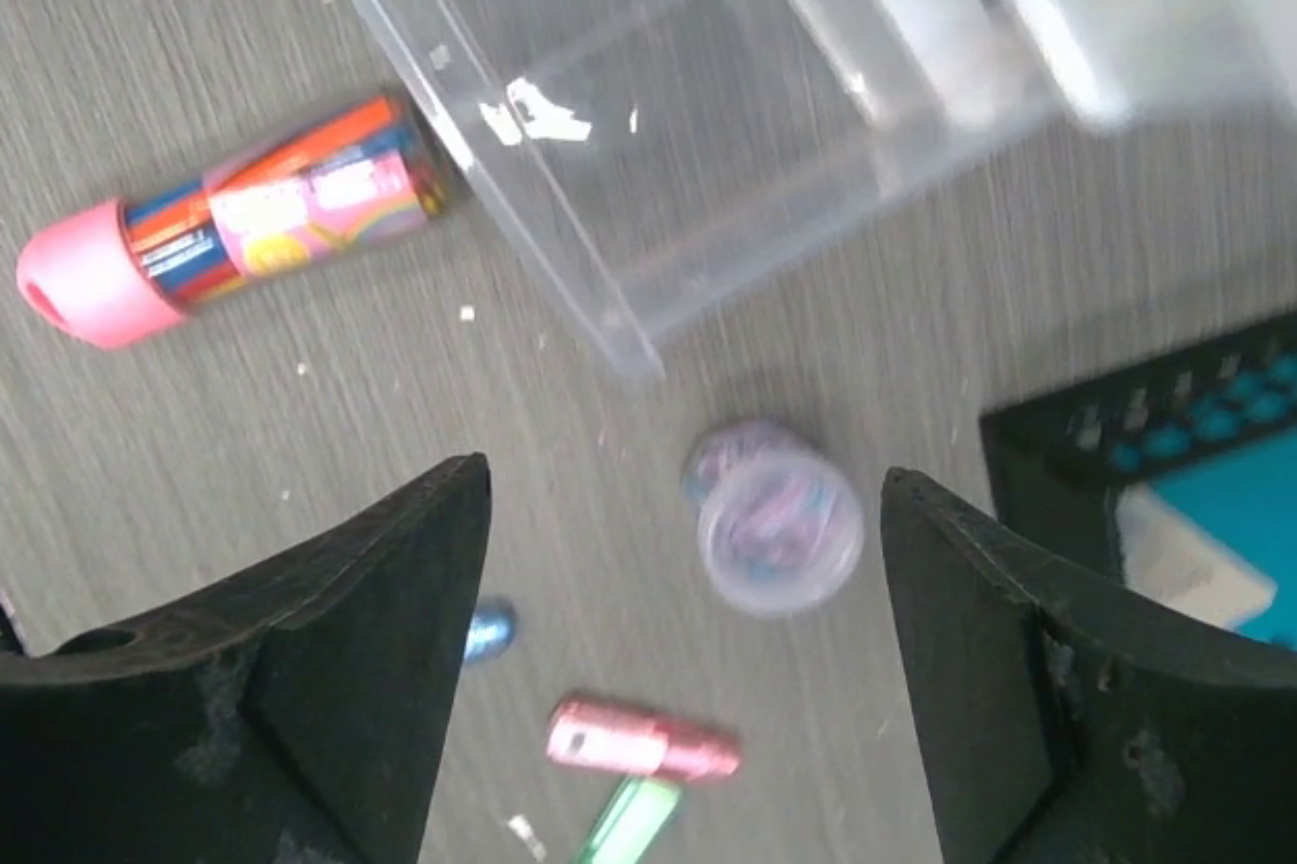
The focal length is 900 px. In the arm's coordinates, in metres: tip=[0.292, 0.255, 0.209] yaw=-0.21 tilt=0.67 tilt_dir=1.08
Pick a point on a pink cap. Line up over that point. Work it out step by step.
Pink cap: at (85, 284)
Spot straight below the gripper: (577, 303)
Gap right in the image ≈ -0.150 m
Gap up in the image ≈ 0.016 m
Image right, in the arm's axes = (cos(yaw), sin(yaw)) = (cos(-0.21), sin(-0.21)) = (0.978, -0.208)
Image up, in the arm's axes = (-sin(yaw), cos(yaw)) = (0.208, 0.978)
Move = gap right × image right + gap up × image up = -0.150 × (0.978, -0.208) + 0.016 × (0.208, 0.978) = (-0.143, 0.047) m
New position = tip + move = (0.292, 0.255) + (-0.143, 0.047) = (0.149, 0.302) m
Distance to move = √((-0.143)² + 0.047²) = 0.151 m
Lined up to begin with (within 0.02 m)? 0.151 ≥ 0.02, so no
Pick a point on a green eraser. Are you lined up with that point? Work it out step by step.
Green eraser: at (645, 800)
Spot straight below the gripper: (577, 303)
Gap right in the image ≈ 0.023 m
Gap up in the image ≈ -0.217 m
Image right, in the arm's axes = (cos(yaw), sin(yaw)) = (cos(-0.21), sin(-0.21)) = (0.978, -0.208)
Image up, in the arm's axes = (-sin(yaw), cos(yaw)) = (0.208, 0.978)
Move = gap right × image right + gap up × image up = 0.023 × (0.978, -0.208) + (-0.217) × (0.208, 0.978) = (-0.023, -0.217) m
New position = tip + move = (0.292, 0.255) + (-0.023, -0.217) = (0.269, 0.038) m
Distance to move = √((-0.023)² + (-0.217)²) = 0.218 m
Lined up (within 0.02 m)? 0.218 ≥ 0.02, so no
